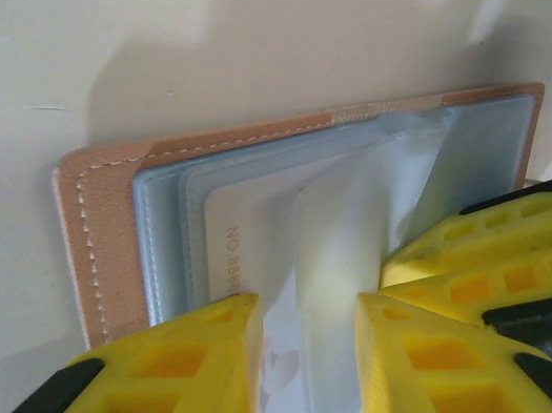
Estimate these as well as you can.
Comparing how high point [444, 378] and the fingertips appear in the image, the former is lower.
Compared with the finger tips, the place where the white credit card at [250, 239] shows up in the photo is higher.
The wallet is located 1 inch from the end effector's fingertips.
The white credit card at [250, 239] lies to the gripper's left.
